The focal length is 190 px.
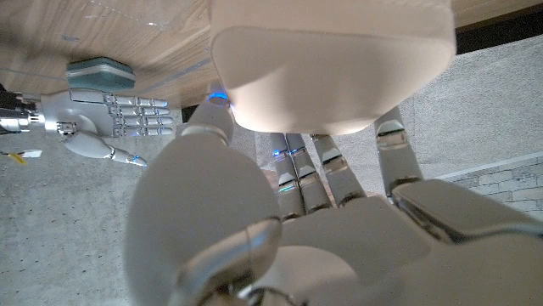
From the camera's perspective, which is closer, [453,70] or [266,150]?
[453,70]

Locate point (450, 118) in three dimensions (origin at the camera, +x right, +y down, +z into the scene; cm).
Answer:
(35.4, -8.0, 37.5)

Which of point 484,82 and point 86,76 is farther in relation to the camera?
point 86,76

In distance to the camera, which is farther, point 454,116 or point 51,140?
point 51,140

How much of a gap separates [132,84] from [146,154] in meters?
0.46

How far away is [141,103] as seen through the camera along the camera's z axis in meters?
0.44

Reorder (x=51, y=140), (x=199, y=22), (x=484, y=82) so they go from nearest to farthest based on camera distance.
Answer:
(x=199, y=22) < (x=484, y=82) < (x=51, y=140)

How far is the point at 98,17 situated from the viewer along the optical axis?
281 millimetres

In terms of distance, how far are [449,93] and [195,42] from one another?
50.9 cm

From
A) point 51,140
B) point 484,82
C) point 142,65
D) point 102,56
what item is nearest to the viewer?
point 484,82

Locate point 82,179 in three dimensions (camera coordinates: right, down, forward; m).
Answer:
(-0.680, 0.057, 0.674)

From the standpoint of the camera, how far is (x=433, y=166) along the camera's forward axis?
1.299 feet

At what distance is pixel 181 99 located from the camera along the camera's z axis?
2.598 ft

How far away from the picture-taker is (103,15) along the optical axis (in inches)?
10.95

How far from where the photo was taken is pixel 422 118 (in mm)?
398

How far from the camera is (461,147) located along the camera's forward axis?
370 millimetres

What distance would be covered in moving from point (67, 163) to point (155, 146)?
28.4cm

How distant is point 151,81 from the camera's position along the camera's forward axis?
0.55 m

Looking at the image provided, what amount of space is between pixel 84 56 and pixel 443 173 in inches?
30.54

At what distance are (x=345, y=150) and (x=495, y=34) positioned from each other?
33.0cm

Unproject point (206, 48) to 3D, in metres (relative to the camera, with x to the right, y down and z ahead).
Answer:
(-0.137, -0.218, 0.393)

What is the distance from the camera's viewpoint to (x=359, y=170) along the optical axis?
0.48 m

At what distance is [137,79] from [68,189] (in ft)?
1.49
